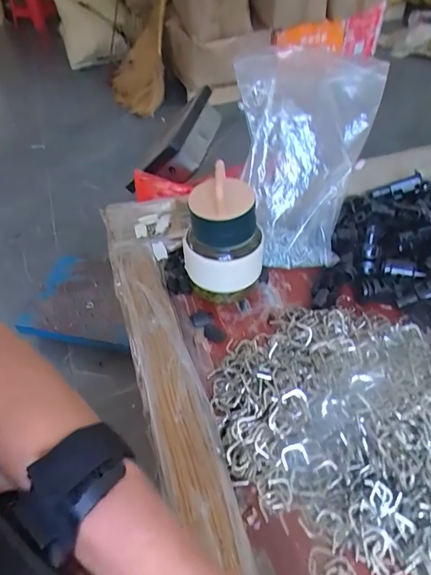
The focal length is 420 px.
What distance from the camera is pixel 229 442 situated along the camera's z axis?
0.318 m

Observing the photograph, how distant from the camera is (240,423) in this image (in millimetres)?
324

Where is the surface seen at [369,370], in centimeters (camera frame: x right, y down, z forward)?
(11.7, 6.3, 31.7)

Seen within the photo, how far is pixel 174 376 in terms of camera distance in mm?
358

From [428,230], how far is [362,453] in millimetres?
266

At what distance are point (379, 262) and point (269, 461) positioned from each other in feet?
0.804

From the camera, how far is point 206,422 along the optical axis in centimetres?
33.1

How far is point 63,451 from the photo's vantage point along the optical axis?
199 mm

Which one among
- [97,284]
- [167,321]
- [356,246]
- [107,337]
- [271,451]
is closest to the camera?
[271,451]

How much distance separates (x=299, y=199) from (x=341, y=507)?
12.02 inches

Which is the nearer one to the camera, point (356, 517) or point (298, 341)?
point (356, 517)

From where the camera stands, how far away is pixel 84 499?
0.626ft

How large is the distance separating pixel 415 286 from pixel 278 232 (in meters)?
0.156

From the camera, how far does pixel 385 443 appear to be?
288 mm

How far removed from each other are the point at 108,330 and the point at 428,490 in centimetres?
100.3

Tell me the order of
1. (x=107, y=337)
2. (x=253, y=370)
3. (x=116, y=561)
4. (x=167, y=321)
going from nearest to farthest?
1. (x=116, y=561)
2. (x=253, y=370)
3. (x=167, y=321)
4. (x=107, y=337)

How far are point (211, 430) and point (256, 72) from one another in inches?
13.97

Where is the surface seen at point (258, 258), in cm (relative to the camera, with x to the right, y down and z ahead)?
(4.2, -2.9, 40.9)

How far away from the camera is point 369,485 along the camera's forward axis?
0.939 ft

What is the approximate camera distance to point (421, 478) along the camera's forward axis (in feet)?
0.902

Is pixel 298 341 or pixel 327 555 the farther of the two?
pixel 298 341

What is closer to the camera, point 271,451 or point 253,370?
point 271,451

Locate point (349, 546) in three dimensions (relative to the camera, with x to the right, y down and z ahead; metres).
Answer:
(0.090, 0.173, 0.280)
